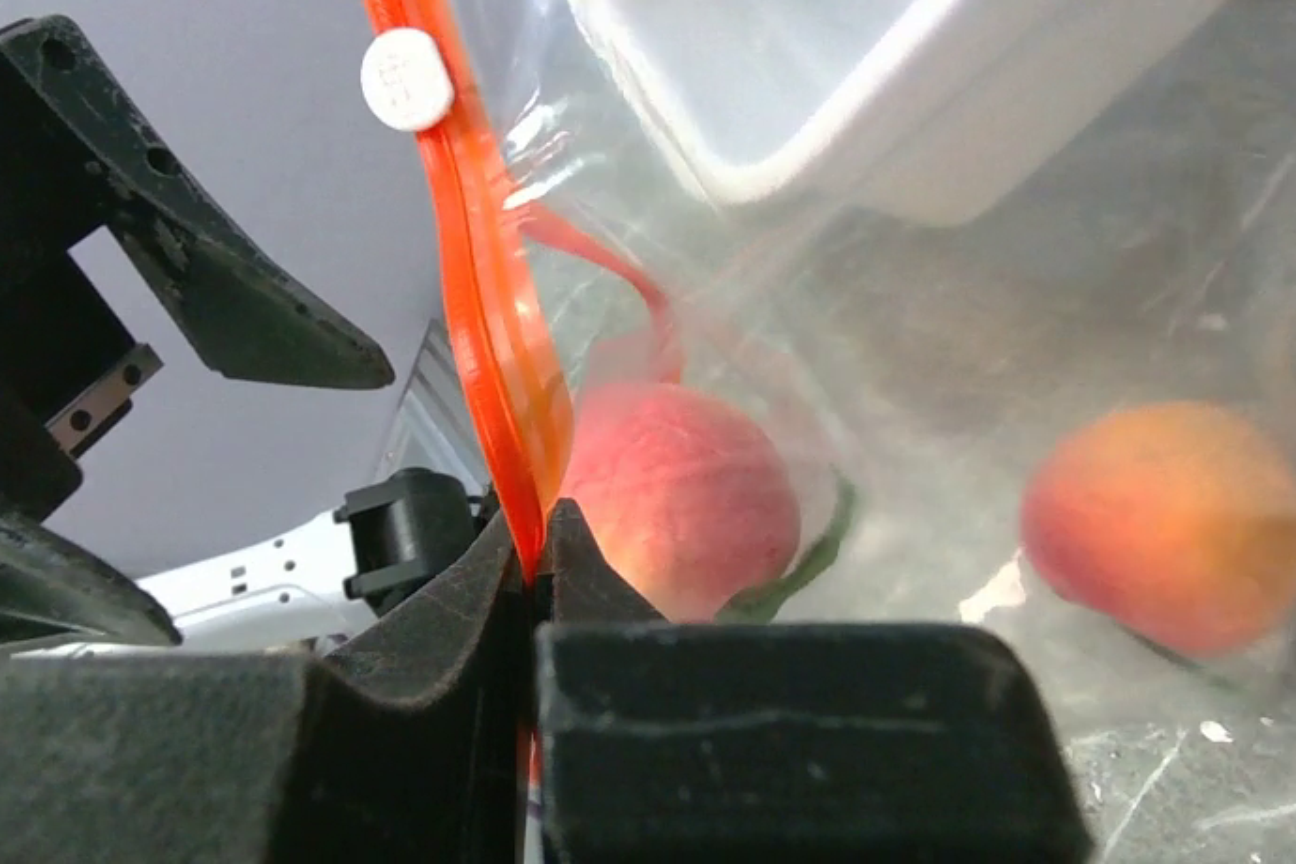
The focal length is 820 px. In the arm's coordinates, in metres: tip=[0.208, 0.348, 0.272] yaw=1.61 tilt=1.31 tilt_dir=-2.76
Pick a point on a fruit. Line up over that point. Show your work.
Fruit: pixel (1171, 524)
Spot straight below the gripper: (1095, 576)
Offset right in the picture: about 0.028 m
Offset up in the picture: about 0.015 m
Picture right, in the arm's axes = (cos(yaw), sin(yaw)) = (cos(1.61), sin(1.61)) = (-0.039, 0.999)
Picture up, in the arm's axes = (-sin(yaw), cos(yaw)) = (-0.999, -0.039)
Move = offset right * picture right + offset up * picture up = 0.028 * (-0.039, 0.999) + 0.015 * (-0.999, -0.039) = (-0.016, 0.027) m
Goal = tip + move = (0.208, 0.348) + (-0.016, 0.027) = (0.192, 0.375) m
Distance to move = sqrt((-0.016)^2 + 0.027^2) = 0.031 m
Lined up before the move (within 0.02 m)? 0.031 >= 0.02, so no
